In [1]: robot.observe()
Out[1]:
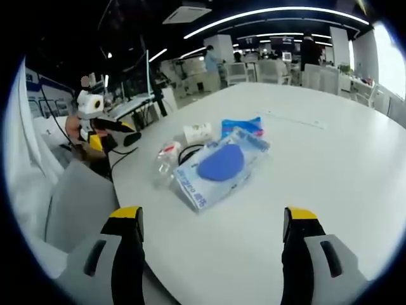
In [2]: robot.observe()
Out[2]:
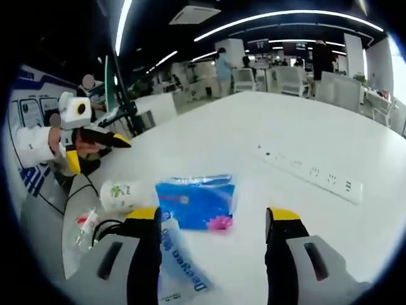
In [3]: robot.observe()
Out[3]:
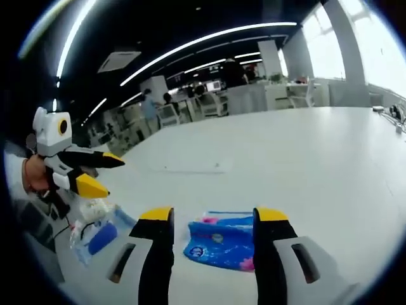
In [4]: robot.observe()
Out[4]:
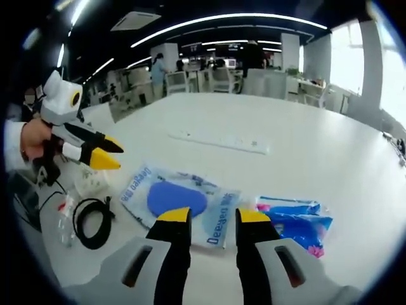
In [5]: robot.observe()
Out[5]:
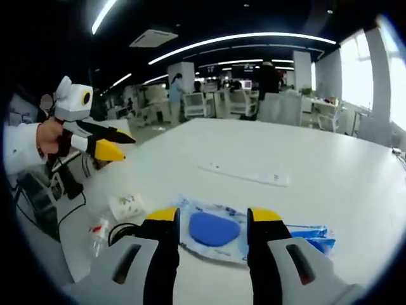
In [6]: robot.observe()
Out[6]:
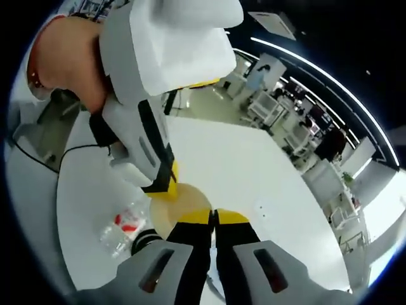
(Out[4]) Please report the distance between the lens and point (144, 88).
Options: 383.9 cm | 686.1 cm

383.9 cm

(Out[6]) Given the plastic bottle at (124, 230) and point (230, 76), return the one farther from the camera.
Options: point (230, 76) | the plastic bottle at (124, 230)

point (230, 76)

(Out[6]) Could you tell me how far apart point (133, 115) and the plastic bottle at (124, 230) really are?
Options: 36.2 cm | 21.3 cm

21.3 cm

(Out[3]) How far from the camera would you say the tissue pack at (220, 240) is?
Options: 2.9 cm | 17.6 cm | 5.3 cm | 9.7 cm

17.6 cm

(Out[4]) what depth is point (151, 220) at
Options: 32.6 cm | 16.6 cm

16.6 cm

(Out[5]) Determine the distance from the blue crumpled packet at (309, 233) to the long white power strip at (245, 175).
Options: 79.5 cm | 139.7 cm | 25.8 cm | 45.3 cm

25.8 cm

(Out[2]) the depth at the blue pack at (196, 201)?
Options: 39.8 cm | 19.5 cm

19.5 cm

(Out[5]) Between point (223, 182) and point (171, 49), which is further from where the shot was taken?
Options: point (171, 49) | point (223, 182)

point (171, 49)

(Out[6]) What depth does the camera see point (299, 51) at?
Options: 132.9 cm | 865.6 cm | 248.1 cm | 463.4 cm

248.1 cm

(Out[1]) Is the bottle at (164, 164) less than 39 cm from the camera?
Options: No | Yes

Yes

